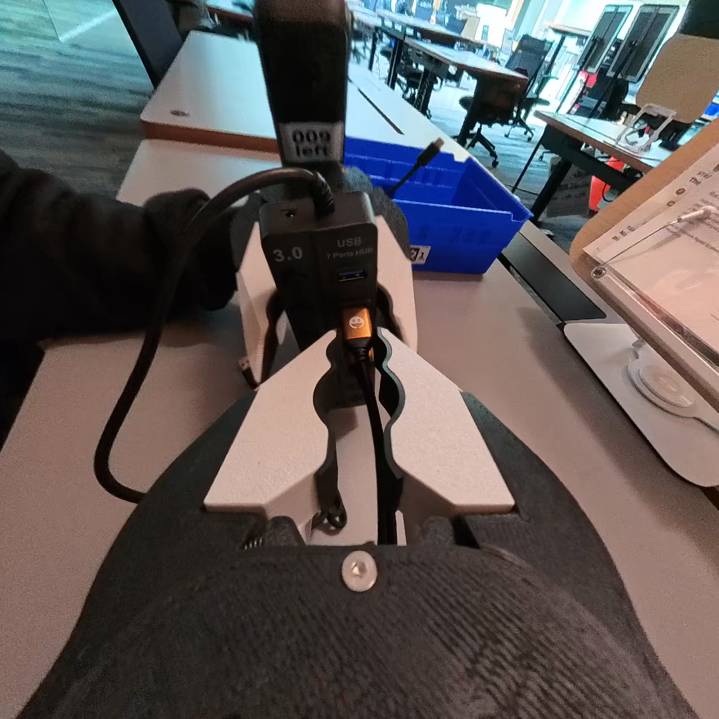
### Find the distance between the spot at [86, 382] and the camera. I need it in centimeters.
It's about 25.4cm away.

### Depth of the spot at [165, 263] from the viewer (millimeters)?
266mm from the camera.

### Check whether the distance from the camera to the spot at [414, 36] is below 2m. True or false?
false

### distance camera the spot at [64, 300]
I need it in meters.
Roughly 0.255m.

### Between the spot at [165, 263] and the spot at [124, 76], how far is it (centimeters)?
Best guess: 449.4cm.

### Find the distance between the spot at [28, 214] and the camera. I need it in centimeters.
Estimated at 23.3cm.

